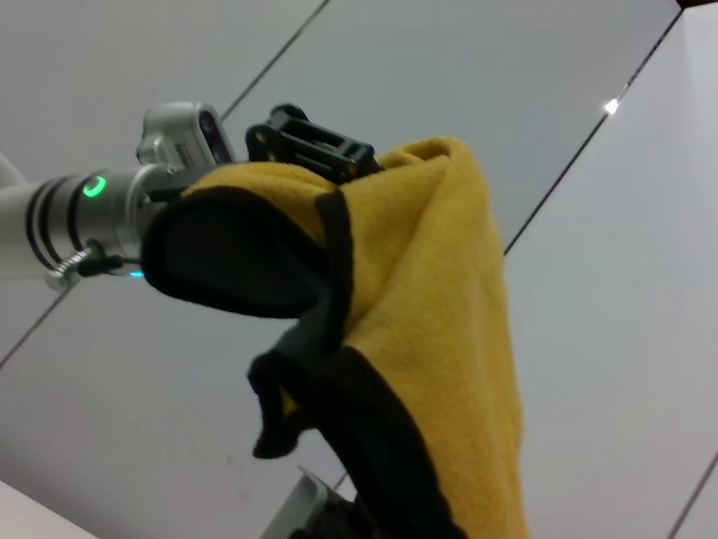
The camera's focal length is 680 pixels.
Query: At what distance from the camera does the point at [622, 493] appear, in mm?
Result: 689
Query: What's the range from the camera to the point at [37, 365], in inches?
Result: 28.1
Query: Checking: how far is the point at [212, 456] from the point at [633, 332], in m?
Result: 0.490
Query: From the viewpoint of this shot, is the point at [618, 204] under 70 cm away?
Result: no
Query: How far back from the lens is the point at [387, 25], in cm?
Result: 85.3
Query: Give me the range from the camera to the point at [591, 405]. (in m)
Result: 0.739
